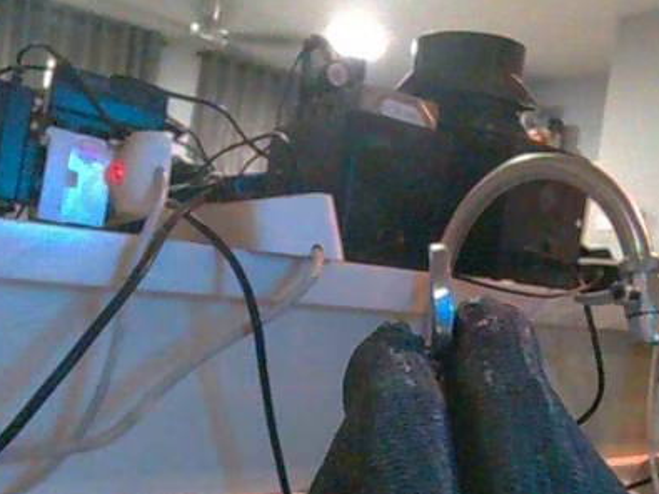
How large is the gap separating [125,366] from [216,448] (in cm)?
9.6

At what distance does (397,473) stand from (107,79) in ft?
1.579

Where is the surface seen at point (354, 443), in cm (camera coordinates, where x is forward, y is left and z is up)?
(6.9, -0.3, -2.1)

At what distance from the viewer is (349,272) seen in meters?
0.516

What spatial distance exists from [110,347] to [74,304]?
0.123 feet

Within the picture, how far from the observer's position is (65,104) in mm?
483

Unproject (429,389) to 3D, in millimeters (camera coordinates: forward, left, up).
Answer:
(77, -12, -17)

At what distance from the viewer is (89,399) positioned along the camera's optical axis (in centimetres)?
45.2

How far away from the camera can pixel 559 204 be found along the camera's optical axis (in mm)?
722

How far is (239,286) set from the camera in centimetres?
47.5

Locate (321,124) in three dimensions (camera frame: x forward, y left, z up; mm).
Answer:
(679, 7, 118)

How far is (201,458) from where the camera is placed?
50.0 centimetres

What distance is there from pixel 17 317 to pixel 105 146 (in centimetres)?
13.3

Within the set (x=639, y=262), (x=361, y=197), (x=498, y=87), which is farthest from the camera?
(x=498, y=87)

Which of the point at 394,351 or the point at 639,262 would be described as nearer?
the point at 394,351

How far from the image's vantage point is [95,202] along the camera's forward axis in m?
0.481

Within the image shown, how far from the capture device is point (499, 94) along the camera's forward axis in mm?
758

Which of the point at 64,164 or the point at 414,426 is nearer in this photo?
the point at 414,426

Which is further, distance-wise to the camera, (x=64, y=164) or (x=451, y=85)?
(x=451, y=85)

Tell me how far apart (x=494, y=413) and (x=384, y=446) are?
0.042ft

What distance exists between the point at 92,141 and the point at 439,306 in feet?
1.420

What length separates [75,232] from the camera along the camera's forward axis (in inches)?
16.69

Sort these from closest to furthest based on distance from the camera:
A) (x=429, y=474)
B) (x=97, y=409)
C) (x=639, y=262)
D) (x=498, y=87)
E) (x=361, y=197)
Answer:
1. (x=429, y=474)
2. (x=639, y=262)
3. (x=97, y=409)
4. (x=361, y=197)
5. (x=498, y=87)
